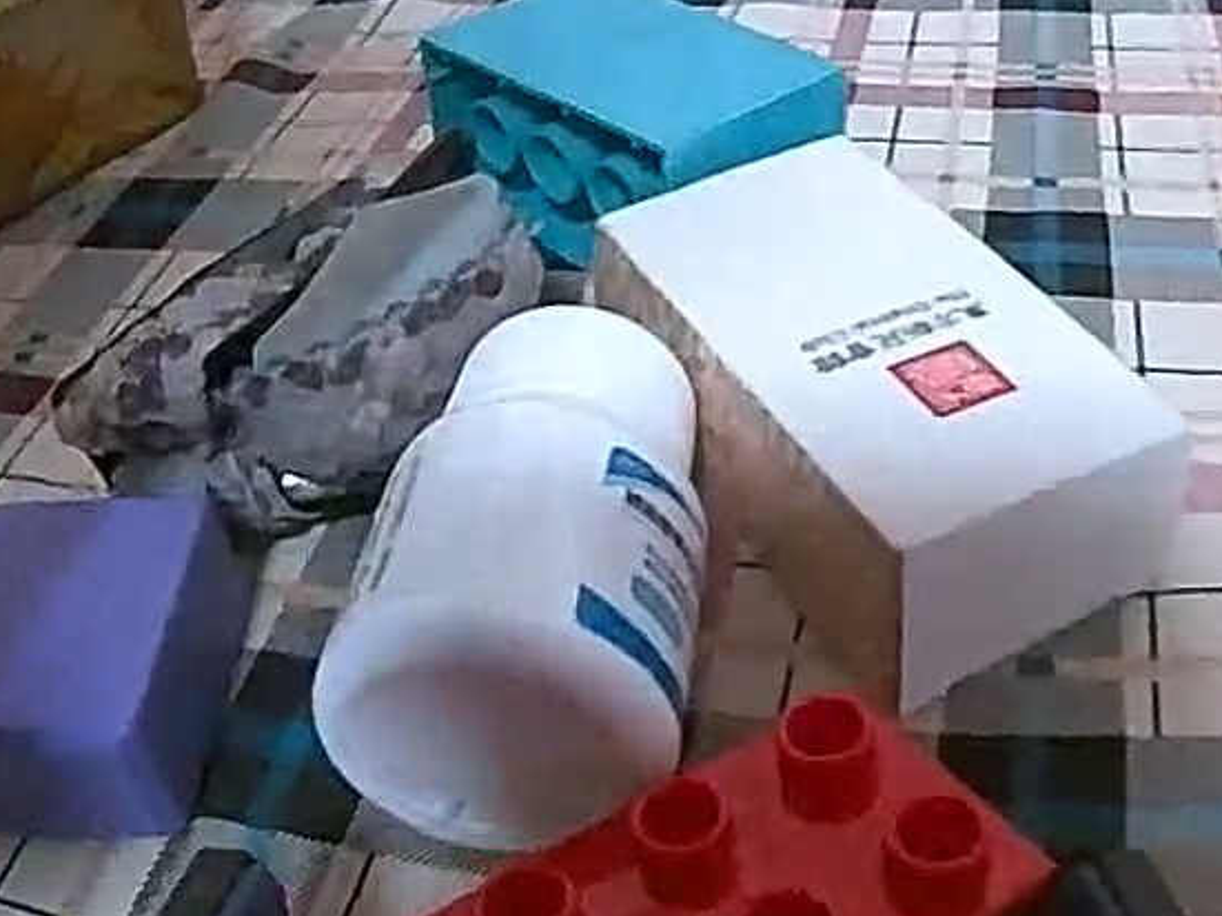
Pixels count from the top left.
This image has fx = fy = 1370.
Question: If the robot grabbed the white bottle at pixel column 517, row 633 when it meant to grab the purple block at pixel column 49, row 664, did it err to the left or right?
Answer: Right.

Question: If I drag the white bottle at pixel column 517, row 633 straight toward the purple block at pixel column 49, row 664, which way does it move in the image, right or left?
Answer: Left.

